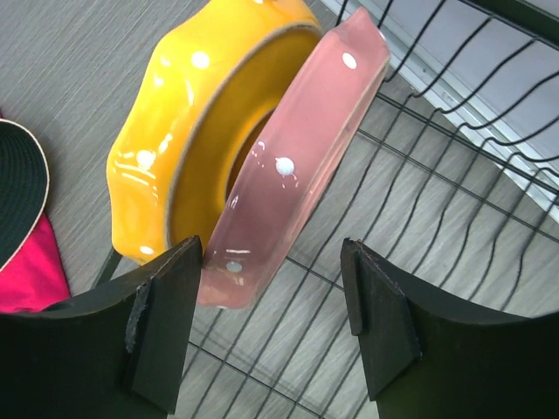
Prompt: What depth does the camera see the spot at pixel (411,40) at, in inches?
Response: approximately 12.4 inches

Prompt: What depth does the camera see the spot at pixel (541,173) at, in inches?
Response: approximately 11.5 inches

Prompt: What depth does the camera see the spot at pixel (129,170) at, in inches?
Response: approximately 5.5 inches

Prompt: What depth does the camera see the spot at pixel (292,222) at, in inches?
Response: approximately 5.3 inches

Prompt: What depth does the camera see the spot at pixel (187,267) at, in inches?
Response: approximately 4.9 inches

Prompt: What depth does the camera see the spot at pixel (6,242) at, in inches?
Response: approximately 13.1 inches

